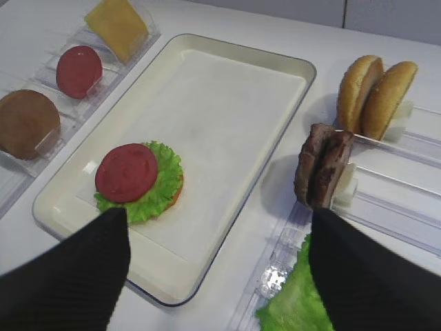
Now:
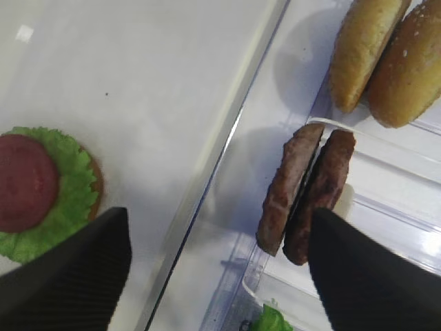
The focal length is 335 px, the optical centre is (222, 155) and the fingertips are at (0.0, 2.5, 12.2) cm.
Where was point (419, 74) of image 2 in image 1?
[385, 95]
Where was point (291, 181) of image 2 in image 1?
[315, 137]
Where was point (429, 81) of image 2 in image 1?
[392, 99]
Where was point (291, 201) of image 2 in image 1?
[316, 150]
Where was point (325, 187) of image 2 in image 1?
[335, 144]
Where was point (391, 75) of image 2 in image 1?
[371, 102]
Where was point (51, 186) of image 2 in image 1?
[152, 175]
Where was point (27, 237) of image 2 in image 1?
[127, 208]
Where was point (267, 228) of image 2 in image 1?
[301, 167]
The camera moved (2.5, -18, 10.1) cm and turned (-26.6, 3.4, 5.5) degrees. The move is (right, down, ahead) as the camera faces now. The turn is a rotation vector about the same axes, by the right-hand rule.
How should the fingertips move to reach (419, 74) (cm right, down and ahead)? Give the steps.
In image 1: (385, 95)
Lens distortion: small
Without the rotation = (385, 95) rotated by (26.6, -3.4, -5.5) degrees = (380, -110)
Shift in y = -110 - 74 = -184 px
Pixels from centre = -110 - 155 = -265 px
Depth = (focal length × move down - pixels from centre × move ahead) / shift = (335 × (-18) - (-265) × 10.1) / (-184) = (-6030 - (-2676.5)) / (-184) = -3353.5 / (-184) = 18.2 cm
Right of the camera = (x - centre x) × depth / focal length = (419 - 222) × 18.2 / 335 = 10.7 cm
Down from the camera = (y - centre y) × depth / focal length = (74 - 155) × 18.2 / 335 = -4.4 cm
From the fingertips = (right, down, depth) - fingertips = (10.7, -4.4, 18.2) - (0.0, 2.5, 12.2) = (10.7, -6.9, 6.0) cm
Is that point where the fingertips would close? no
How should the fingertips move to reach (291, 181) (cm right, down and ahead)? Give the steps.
In image 1: (315, 137)
Lens distortion: small
Without the rotation = (315, 137) rotated by (26.6, -3.4, -5.5) degrees = (295, -44)
Shift in y = -44 - 181 = -225 px
Pixels from centre = -44 - 155 = -199 px
Depth = (focal length × move down - pixels from centre × move ahead) / shift = (335 × (-18) - (-199) × 10.1) / (-225) = (-6030 - (-2009.9)) / (-225) = -4020.1 / (-225) = 17.9 cm
Right of the camera = (x - centre x) × depth / focal length = (291 - 222) × 17.9 / 335 = 3.7 cm
Down from the camera = (y - centre y) × depth / focal length = (181 - 155) × 17.9 / 335 = 1.4 cm
From the fingertips = (right, down, depth) - fingertips = (3.7, 1.4, 17.9) - (0.0, 2.5, 12.2) = (3.7, -1.1, 5.7) cm
Is that point where the fingertips would close? no
